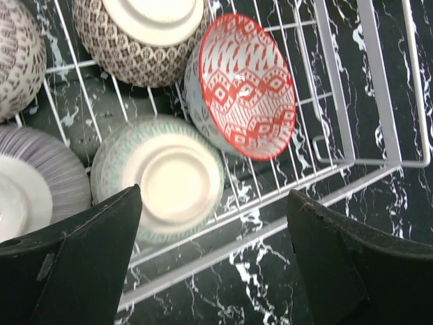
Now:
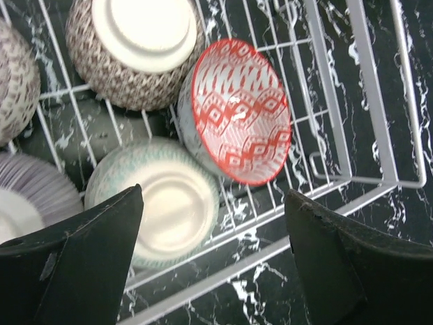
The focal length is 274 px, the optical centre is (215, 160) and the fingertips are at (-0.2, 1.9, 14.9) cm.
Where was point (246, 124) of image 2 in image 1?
[251, 103]
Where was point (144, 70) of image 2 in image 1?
[151, 43]
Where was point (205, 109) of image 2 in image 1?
[210, 87]
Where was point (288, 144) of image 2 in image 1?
[293, 123]
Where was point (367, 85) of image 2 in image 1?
[372, 70]
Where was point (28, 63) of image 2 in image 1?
[35, 34]
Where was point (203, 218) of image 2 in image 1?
[208, 192]
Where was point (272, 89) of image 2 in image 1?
[277, 68]
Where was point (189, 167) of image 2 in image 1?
[195, 140]
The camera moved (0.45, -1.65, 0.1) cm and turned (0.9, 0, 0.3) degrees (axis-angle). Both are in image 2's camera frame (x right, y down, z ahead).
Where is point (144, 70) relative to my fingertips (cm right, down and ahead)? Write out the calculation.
Same point in image 1: (151, 43)
Lens distortion: small
With the camera's turn undone = (151, 43) rotated by (-0.9, 0, -0.3) degrees = (151, 48)
Shift in y = 48 - 70 = -22 px
Pixels from centre = 48 - 160 = -112 px
Depth = (focal length · move down - pixels from centre · move ahead) / shift = (274 · (-1.65) - (-112) · 0.1) / (-22) = (-452.1 - (-11.2)) / (-22) = -440.9 / (-22) = 20.0 cm
Right of the camera = (x - centre x) · depth / focal length = (144 - 215) · 20.0 / 274 = -5.2 cm
Down from the camera = (y - centre y) · depth / focal length = (70 - 160) · 20.0 / 274 = -6.6 cm
From the fingertips = (right, down, depth) - fingertips = (-5.2, -6.6, 20.0) - (-0.2, 1.9, 14.9) = (-5.0, -8.5, 5.1) cm
Between the fingers? no
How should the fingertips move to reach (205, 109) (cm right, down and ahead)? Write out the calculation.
Same point in image 1: (210, 87)
Lens distortion: small
With the camera's turn undone = (210, 87) rotated by (-0.9, 0, -0.3) degrees = (210, 92)
Shift in y = 92 - 109 = -17 px
Pixels from centre = 92 - 160 = -68 px
Depth = (focal length · move down - pixels from centre · move ahead) / shift = (274 · (-1.65) - (-68) · 0.1) / (-17) = (-452.1 - (-6.8)) / (-17) = -445.3 / (-17) = 26.2 cm
Right of the camera = (x - centre x) · depth / focal length = (205 - 215) · 26.2 / 274 = -1.0 cm
Down from the camera = (y - centre y) · depth / focal length = (109 - 160) · 26.2 / 274 = -4.9 cm
From the fingertips = (right, down, depth) - fingertips = (-1.0, -4.9, 26.2) - (-0.2, 1.9, 14.9) = (-0.8, -6.8, 11.3) cm
Between the fingers? no
